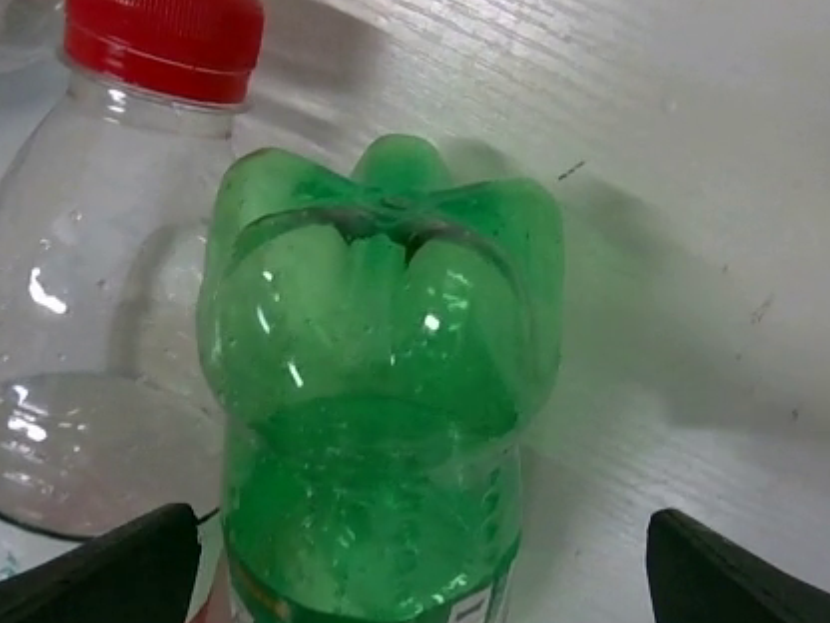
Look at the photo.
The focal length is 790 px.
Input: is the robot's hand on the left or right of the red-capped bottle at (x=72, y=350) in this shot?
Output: right
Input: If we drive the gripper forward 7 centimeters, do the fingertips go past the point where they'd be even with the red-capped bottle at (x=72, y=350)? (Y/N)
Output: Y
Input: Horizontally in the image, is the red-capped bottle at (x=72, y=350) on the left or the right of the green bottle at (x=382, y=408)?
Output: left
